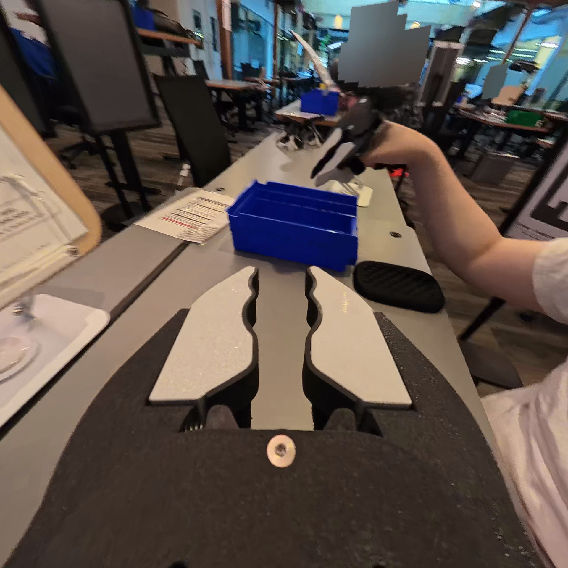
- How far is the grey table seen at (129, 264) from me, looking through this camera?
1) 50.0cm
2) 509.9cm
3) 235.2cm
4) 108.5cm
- 1
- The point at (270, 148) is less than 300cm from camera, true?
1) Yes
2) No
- 1
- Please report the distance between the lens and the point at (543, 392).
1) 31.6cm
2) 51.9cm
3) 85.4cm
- 1
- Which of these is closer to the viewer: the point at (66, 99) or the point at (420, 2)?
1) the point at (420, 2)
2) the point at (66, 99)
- 2
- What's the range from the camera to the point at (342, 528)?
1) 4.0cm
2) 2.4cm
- 1
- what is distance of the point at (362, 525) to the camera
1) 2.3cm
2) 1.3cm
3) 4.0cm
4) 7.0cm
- 3
